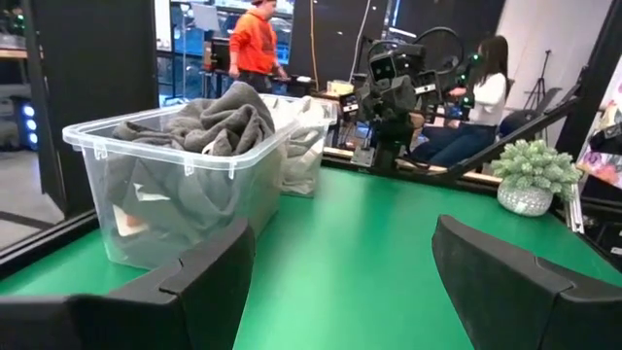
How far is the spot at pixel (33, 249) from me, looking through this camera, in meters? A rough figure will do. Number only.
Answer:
0.37
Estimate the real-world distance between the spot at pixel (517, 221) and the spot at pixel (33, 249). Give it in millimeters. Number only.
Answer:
811
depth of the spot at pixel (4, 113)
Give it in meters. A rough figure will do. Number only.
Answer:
2.51
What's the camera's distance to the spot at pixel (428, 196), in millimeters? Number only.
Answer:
711
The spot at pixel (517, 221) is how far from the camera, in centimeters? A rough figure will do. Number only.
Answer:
65
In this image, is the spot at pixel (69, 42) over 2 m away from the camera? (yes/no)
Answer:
No
